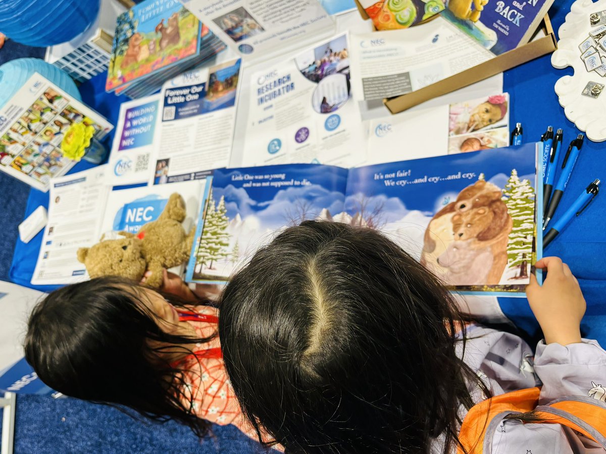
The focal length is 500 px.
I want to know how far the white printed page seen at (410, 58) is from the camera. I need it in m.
0.763 metres
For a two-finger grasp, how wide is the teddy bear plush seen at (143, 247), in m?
0.097 metres
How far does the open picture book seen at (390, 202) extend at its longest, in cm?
47.8 centimetres
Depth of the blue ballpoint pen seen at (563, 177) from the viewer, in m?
0.658 metres
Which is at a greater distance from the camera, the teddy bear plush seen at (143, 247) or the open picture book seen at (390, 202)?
The teddy bear plush
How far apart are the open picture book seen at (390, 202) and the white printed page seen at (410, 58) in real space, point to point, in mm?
224 millimetres
